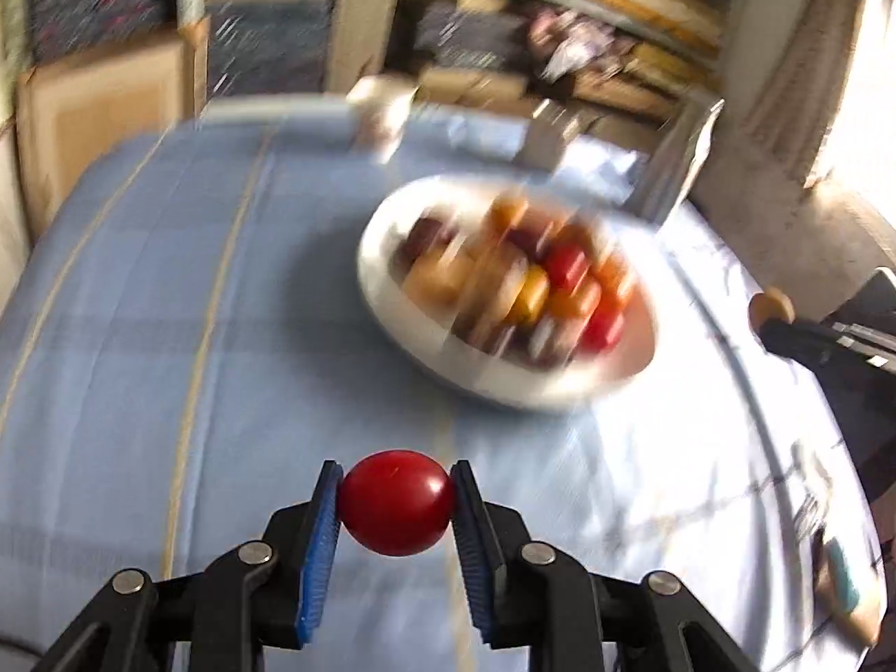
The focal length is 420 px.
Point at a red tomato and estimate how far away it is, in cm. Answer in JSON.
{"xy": [394, 501], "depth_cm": 10.4}
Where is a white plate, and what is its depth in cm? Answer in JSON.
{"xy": [509, 383], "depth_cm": 24.3}
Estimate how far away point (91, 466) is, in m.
0.208
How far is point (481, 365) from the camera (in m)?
0.268
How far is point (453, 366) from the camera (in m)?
0.251
